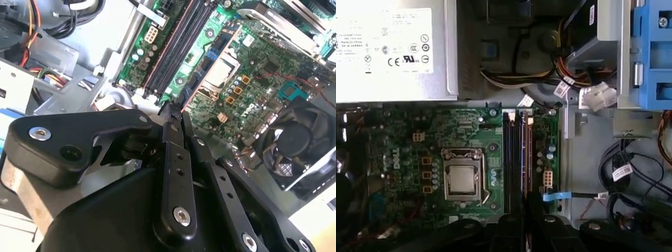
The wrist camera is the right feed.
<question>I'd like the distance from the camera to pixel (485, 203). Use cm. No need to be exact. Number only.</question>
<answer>33</answer>
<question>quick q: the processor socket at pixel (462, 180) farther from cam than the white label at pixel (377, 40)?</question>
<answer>yes</answer>
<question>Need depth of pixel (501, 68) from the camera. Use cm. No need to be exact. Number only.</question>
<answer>32</answer>
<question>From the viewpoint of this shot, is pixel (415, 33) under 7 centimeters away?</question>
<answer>no</answer>
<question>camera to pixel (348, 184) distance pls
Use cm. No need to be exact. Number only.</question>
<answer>25</answer>
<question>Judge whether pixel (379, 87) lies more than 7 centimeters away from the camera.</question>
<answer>yes</answer>
